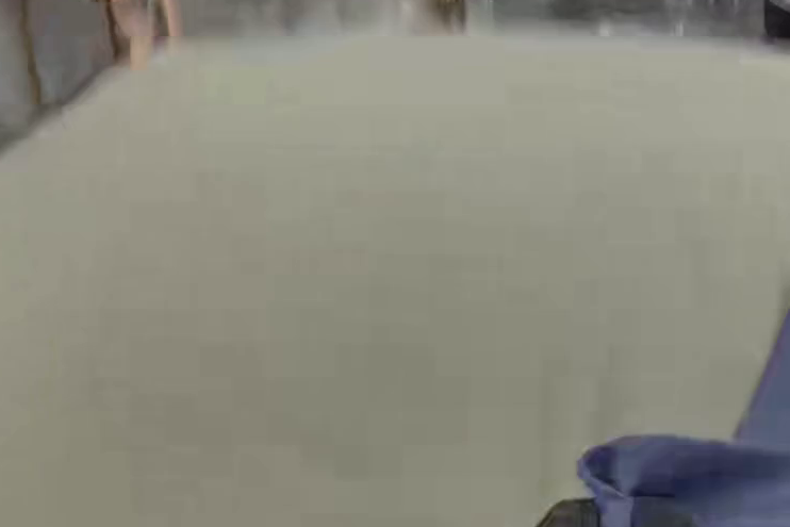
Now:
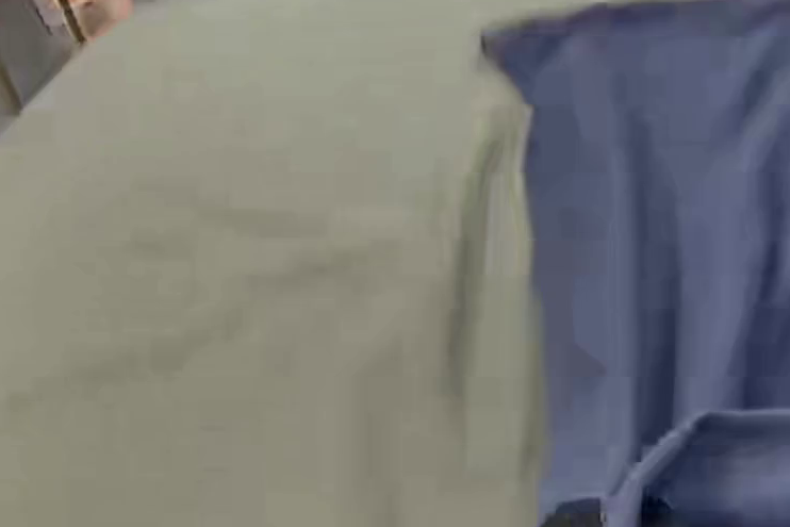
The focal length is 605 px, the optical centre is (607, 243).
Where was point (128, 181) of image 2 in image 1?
[150, 306]
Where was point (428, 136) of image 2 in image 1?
[505, 386]
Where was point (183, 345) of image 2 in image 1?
out of view
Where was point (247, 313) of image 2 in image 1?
out of view
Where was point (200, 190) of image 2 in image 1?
[237, 364]
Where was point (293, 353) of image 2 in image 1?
out of view
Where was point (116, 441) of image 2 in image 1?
out of view
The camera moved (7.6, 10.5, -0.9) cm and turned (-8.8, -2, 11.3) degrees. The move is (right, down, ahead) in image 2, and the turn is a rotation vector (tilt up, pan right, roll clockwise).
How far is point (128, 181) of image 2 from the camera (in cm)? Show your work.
In image 1: (150, 306)
Lens distortion: too large to triangulate
Depth by eye ~ 39.5 cm
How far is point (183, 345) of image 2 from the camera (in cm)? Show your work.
In image 1: out of view, so can't triangulate
Depth by eye ~ 25.5 cm
